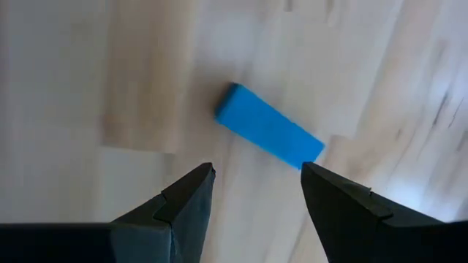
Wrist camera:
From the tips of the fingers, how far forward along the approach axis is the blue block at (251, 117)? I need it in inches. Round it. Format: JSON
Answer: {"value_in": 2}
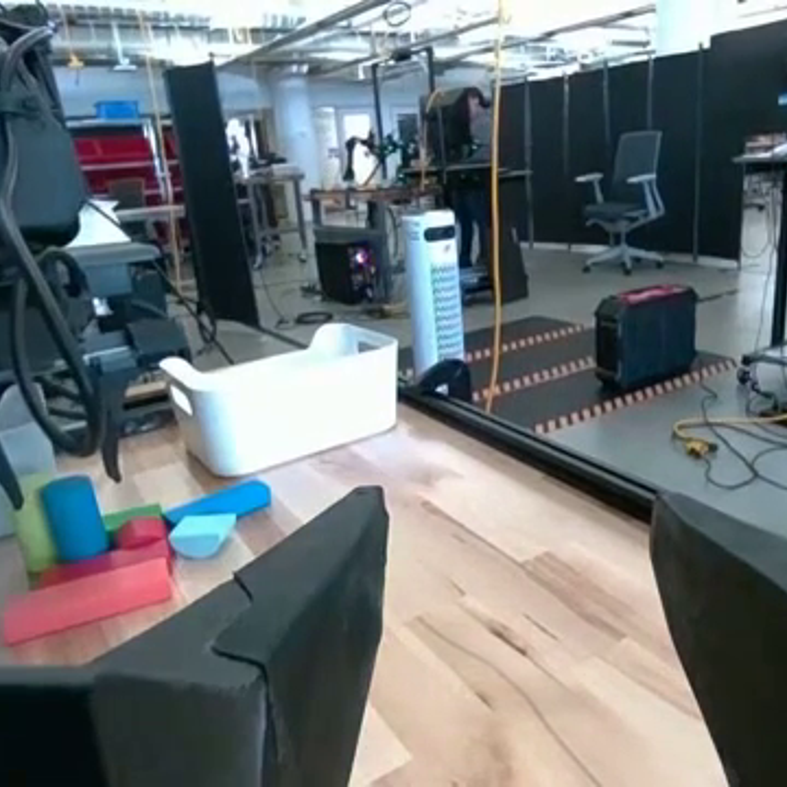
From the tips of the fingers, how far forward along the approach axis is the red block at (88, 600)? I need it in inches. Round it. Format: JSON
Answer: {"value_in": 10}
